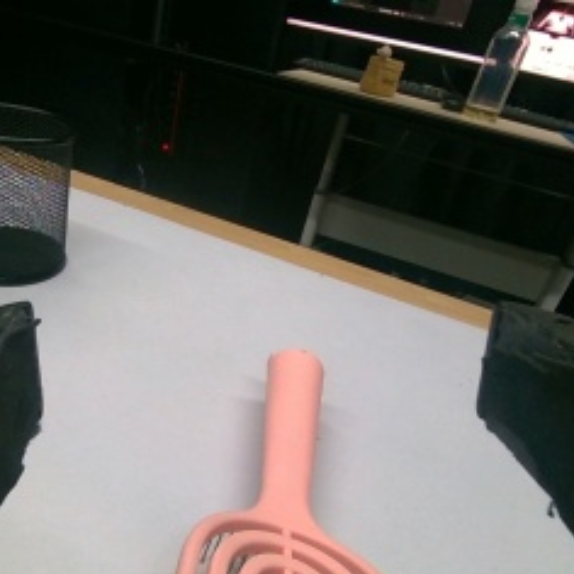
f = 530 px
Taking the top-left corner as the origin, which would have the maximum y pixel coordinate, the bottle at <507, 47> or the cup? The cup.
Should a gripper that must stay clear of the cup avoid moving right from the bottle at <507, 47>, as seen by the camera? No.
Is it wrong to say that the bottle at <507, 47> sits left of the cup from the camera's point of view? Yes.
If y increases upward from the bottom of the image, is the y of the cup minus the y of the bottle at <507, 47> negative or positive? Negative.
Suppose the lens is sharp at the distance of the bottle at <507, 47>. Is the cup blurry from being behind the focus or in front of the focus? In front of the focus.
